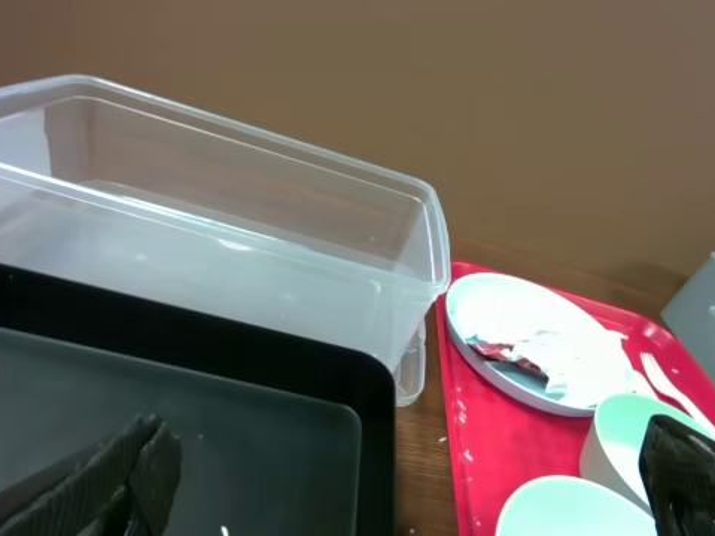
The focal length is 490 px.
- range to the black tray at (82, 402) from gripper tips: 10 inches
